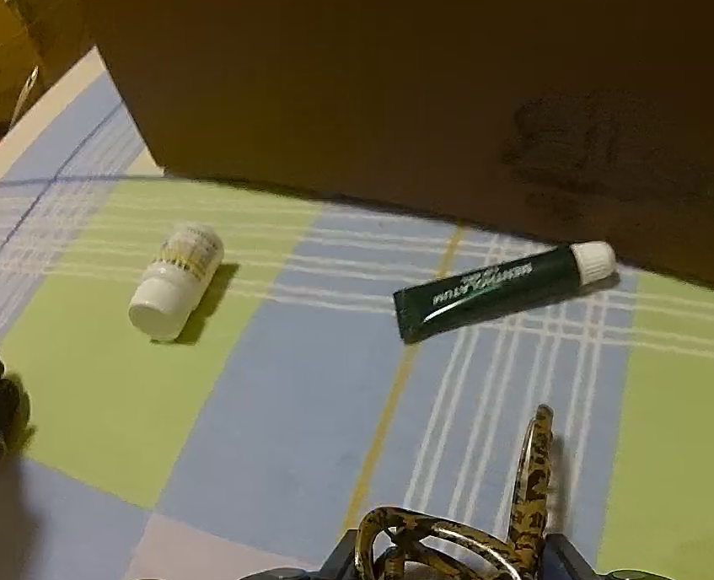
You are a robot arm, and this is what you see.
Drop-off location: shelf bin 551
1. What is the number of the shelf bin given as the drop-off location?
The drop-off location is shelf bin 551.
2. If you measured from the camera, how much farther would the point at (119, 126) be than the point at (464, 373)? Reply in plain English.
Compared with the point at (464, 373), the point at (119, 126) is farther from the lens by 204 millimeters.
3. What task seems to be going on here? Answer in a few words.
Possibly picking up small tabletop items
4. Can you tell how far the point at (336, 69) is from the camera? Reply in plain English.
The depth of the point at (336, 69) is 230 millimeters.
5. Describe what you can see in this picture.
A small white bottle and a dark green tube with a white cap lie on a checked cloth in front of a large brown surface, with a brown-and-black mottled object at the bottom edge.
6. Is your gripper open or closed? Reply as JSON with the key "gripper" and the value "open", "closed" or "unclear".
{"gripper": "unclear"}
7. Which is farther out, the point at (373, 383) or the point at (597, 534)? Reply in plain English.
When the point at (373, 383) and the point at (597, 534) are compared by camera distance, the farther is the point at (373, 383).
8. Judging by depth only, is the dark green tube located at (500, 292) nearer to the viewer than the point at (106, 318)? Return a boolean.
True
